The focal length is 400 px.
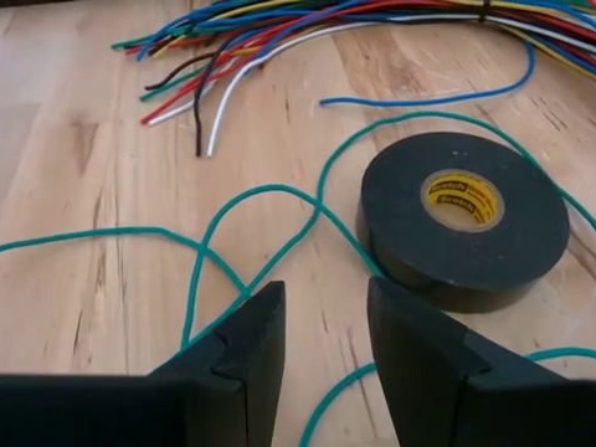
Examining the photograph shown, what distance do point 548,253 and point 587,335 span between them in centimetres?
3.3

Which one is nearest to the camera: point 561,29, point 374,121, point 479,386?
point 479,386

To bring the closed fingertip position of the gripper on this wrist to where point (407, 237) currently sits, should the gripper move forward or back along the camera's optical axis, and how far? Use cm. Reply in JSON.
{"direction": "forward", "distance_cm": 3.4}

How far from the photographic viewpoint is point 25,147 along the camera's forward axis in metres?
0.204

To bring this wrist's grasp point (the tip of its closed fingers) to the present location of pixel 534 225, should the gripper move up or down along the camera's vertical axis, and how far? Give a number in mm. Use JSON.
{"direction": "up", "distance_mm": 19}

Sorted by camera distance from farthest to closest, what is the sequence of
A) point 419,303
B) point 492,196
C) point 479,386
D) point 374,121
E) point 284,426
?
point 374,121 → point 492,196 → point 284,426 → point 419,303 → point 479,386

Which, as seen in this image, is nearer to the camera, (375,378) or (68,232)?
(375,378)

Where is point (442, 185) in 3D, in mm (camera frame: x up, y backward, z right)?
(15, -163, 58)

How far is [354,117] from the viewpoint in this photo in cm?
21.1

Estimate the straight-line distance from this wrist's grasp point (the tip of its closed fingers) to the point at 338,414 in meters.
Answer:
0.045

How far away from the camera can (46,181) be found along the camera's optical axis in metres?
0.189

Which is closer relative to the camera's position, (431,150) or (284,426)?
(284,426)

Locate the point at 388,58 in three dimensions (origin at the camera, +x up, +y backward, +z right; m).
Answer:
(0.099, -0.242, 0.054)

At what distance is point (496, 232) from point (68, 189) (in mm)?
184

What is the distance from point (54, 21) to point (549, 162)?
1.062 ft

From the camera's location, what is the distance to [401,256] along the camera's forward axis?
13.9cm

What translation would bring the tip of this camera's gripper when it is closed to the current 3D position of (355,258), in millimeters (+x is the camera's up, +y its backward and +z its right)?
(6, -52, 14)

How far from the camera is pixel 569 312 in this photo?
0.478ft

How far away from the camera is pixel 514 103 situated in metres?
0.215

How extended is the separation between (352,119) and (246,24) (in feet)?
0.342

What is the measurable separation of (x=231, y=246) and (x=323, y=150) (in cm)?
6.8

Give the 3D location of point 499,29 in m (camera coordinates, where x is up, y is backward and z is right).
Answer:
(0.125, -0.259, 0.130)

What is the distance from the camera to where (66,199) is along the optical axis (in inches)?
7.17

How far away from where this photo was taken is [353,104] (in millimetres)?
217

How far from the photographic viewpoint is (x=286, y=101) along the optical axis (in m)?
0.220

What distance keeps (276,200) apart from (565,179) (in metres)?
0.132

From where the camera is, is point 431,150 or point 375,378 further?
point 431,150
